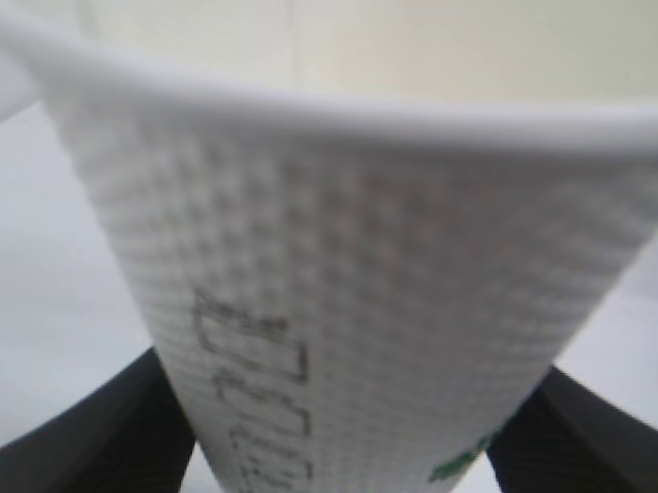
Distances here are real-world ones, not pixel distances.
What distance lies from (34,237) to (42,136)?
0.497 feet

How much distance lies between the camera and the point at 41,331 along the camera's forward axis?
0.288 m

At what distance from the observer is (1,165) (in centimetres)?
42.1

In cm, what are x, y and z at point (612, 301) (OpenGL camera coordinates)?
(17.5, -4.4, -31.6)

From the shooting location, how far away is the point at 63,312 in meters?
0.299

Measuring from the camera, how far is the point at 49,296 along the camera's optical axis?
0.309 metres

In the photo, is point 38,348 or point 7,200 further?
point 7,200

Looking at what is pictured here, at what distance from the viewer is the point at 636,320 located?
0.304 meters

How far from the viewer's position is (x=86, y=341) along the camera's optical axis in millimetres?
283

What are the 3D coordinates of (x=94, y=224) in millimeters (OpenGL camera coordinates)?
(-169, 4, -367)

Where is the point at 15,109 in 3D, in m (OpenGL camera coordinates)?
(-0.304, 0.117, -0.496)

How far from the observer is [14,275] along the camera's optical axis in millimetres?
322

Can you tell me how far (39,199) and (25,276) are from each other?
0.088 metres

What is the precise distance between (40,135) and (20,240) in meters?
0.155

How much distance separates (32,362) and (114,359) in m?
0.043

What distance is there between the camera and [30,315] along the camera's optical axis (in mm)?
296

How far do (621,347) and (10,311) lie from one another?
351mm

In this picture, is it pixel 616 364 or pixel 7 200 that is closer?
pixel 616 364

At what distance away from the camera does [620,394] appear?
26.3cm

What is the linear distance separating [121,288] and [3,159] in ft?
0.671
